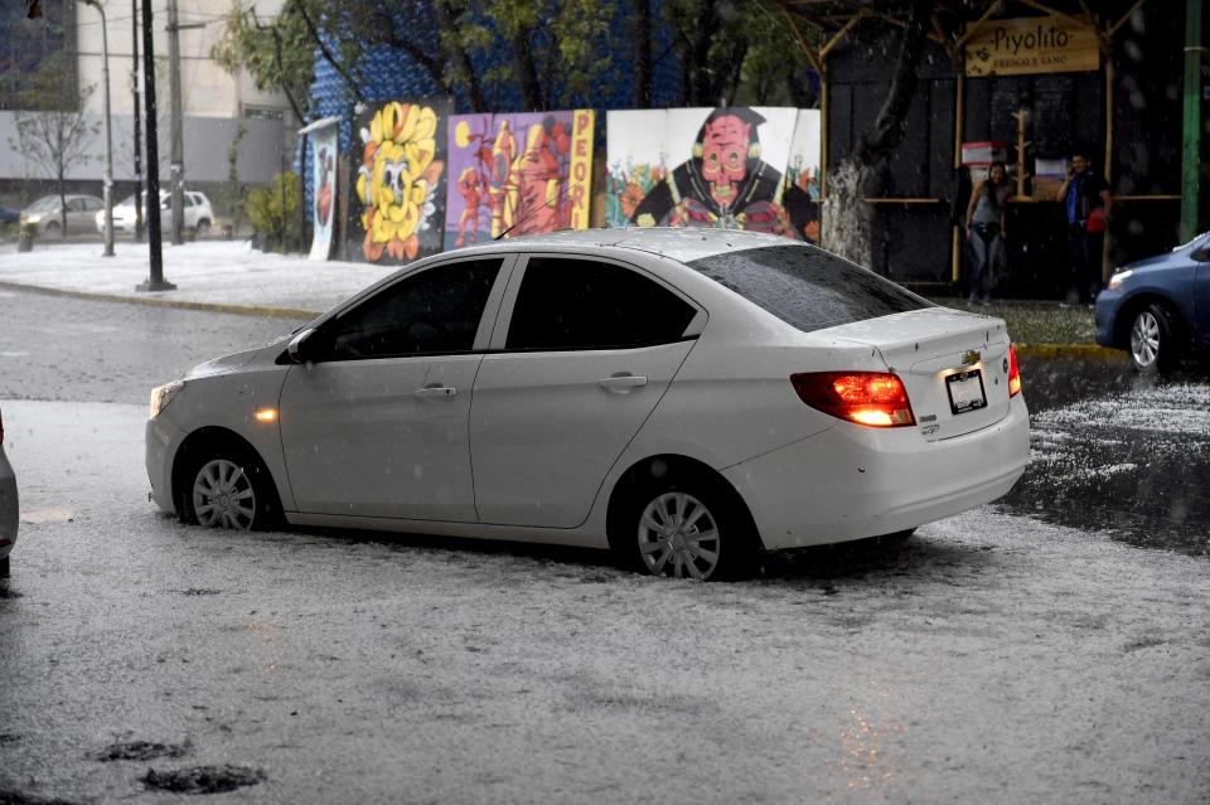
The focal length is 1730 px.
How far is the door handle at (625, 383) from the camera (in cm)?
732.6
